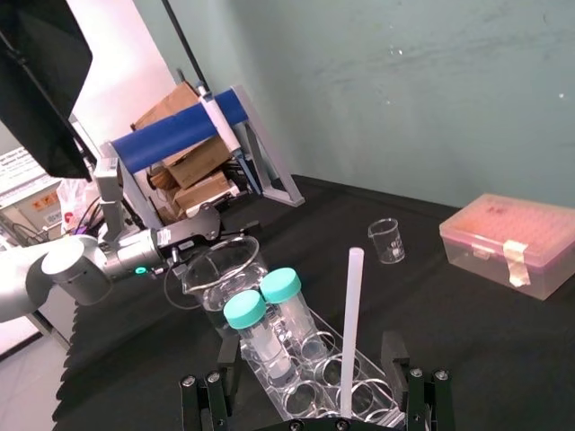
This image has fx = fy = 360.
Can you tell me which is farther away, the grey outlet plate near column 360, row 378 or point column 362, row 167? I don't see any grey outlet plate in this image.
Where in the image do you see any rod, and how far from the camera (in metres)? column 349, row 333, 0.186 meters
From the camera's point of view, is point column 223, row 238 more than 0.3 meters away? yes
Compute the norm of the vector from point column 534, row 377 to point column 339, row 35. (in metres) About 0.918 meters, straight-line.
